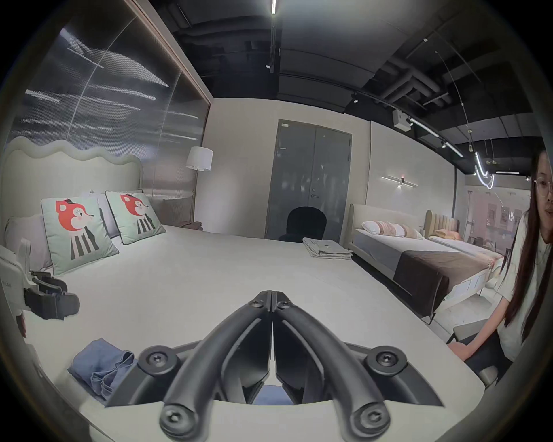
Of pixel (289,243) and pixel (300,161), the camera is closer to pixel (289,243).
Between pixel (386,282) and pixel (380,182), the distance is 2.11 m.
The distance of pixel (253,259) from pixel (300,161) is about 2.36 m.
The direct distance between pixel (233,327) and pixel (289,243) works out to 1.24 m.
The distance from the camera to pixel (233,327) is 0.07 m.
